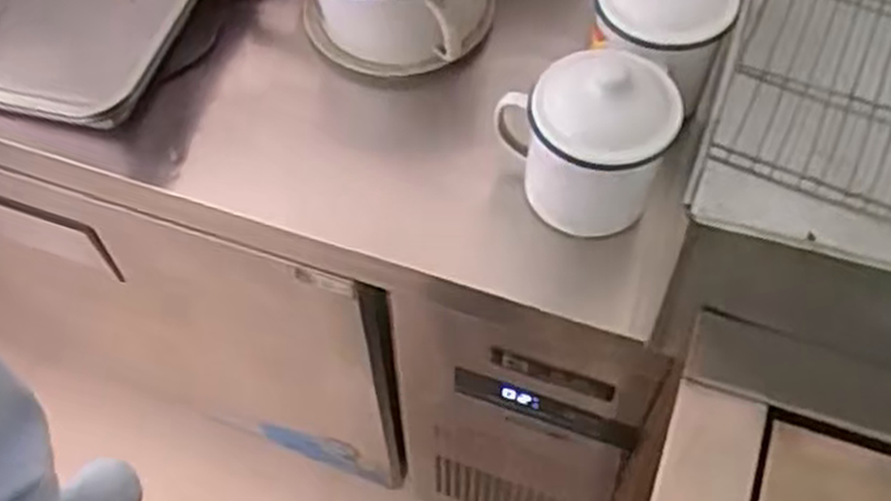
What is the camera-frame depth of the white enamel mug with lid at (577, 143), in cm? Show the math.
Edges: (588, 49), (588, 239)
Actual span across the line of sight: about 14.3 cm
Apparent span = 239 - 49 = 190 px
Focal length: about 880 px
Depth = focal length * actual span / apparent span = 880 * 14.3 / 190 = 66.2 cm
